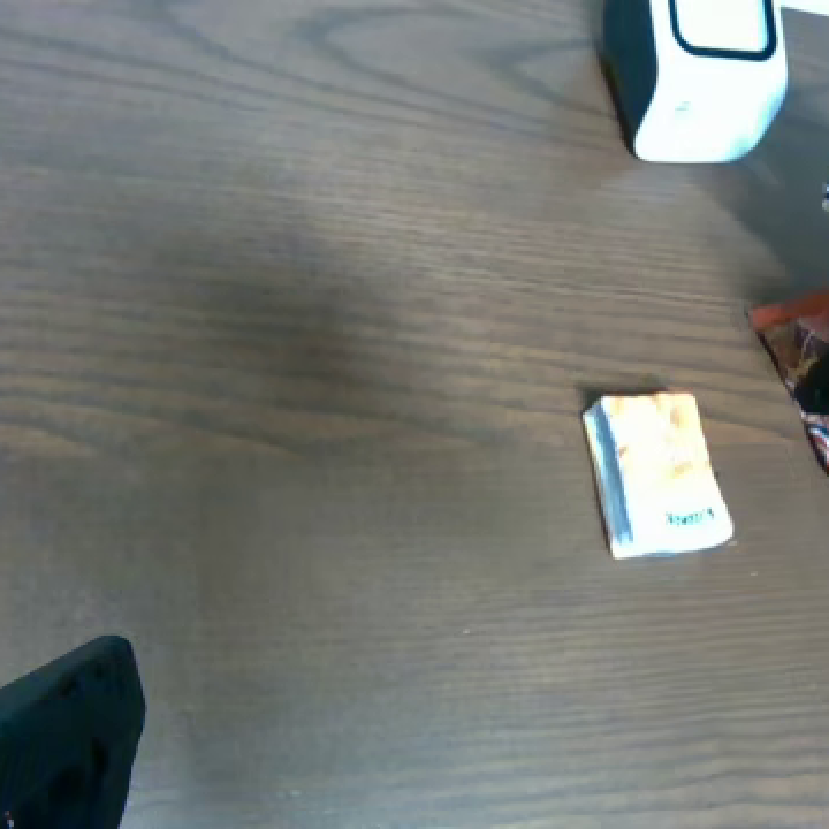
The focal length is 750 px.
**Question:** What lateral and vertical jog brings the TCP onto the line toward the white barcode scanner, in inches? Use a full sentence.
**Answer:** To center the white barcode scanner on the tool axis, the gripper moves 4.2 inches right and 2.9 inches up.

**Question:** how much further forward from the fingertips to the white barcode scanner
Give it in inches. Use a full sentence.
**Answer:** The approach depth from the fingertips to the white barcode scanner is about 15.1 inches.

